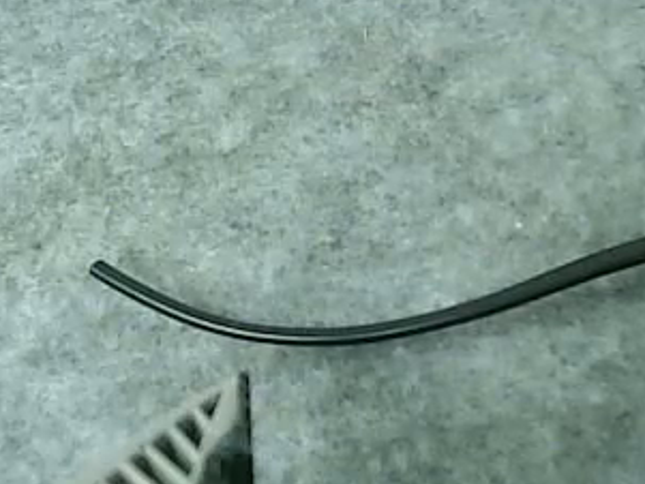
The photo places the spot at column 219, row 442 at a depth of 10.9 centimetres.
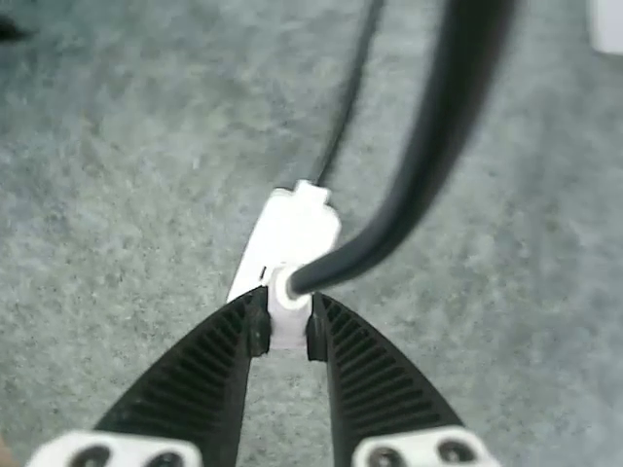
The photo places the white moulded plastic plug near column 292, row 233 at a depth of 15.9 centimetres.
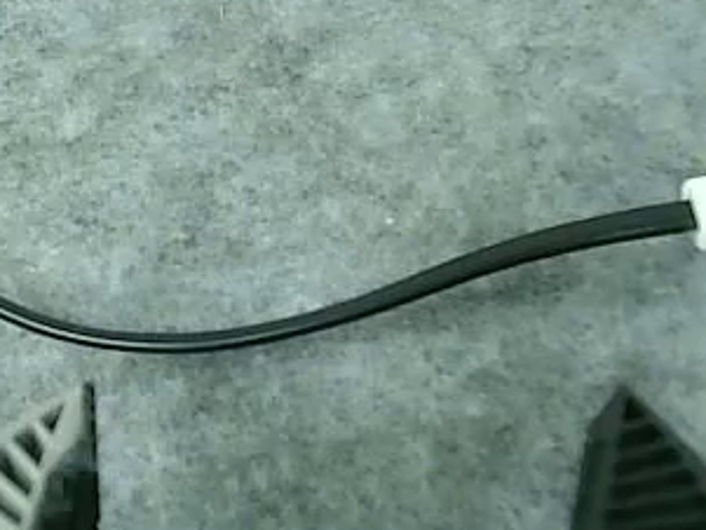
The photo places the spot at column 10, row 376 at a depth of 17.7 centimetres.
